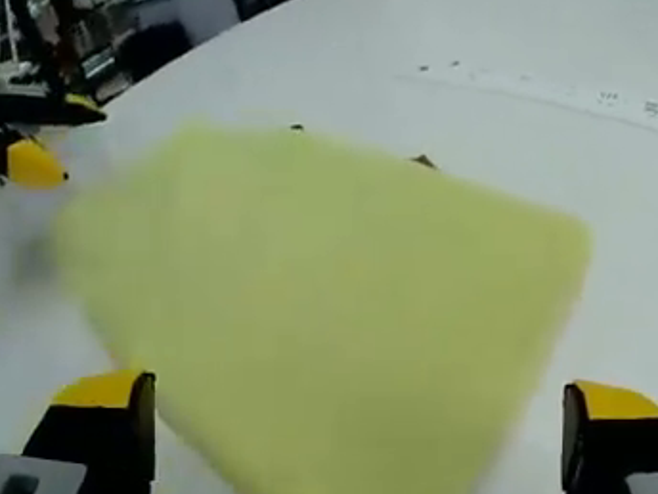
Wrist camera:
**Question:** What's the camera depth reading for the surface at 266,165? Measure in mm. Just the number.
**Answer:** 308

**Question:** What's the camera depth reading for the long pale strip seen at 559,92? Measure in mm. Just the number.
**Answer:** 294

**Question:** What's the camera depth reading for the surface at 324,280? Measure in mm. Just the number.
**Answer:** 219

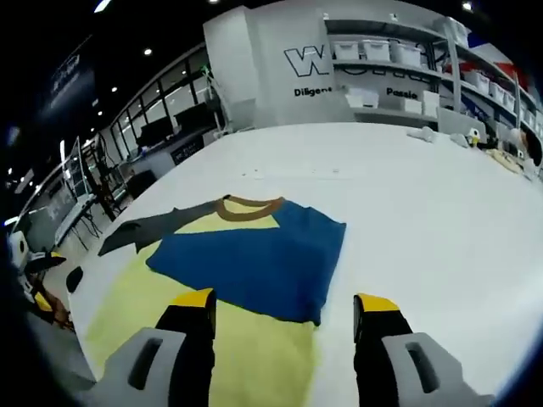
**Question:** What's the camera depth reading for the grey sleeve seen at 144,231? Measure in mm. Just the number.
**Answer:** 324

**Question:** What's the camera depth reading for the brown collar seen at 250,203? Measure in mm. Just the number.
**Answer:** 329

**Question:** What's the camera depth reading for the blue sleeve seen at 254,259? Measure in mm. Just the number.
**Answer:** 225

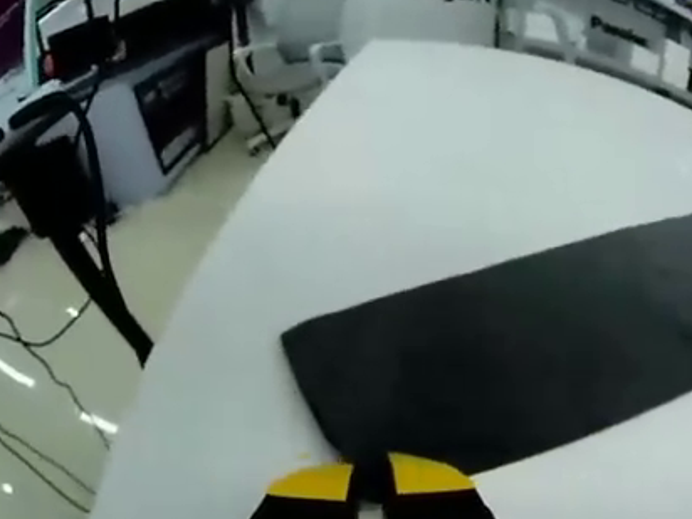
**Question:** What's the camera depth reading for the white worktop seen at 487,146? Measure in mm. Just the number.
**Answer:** 301

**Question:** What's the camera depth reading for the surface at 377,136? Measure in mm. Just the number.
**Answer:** 321

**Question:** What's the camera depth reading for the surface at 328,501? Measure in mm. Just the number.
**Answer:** 74

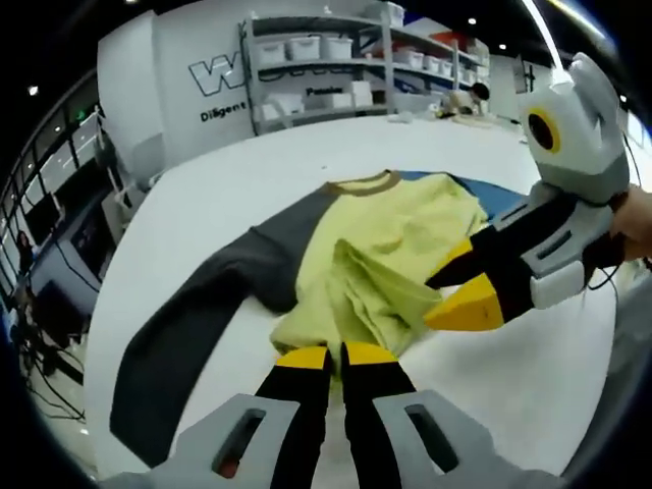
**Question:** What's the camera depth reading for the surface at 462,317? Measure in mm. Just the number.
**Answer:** 95

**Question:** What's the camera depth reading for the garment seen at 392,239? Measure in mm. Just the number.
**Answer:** 212

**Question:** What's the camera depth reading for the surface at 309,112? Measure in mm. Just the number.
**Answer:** 1839

